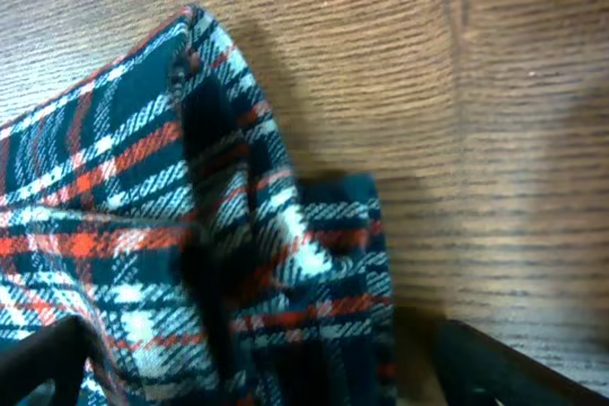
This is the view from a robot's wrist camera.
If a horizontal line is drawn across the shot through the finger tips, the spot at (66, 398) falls below it.
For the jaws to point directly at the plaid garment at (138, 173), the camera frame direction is up.
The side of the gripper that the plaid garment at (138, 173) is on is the left.
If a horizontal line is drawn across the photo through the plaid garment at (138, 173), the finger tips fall below it.
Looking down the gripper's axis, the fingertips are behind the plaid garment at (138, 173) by 0.7 cm.
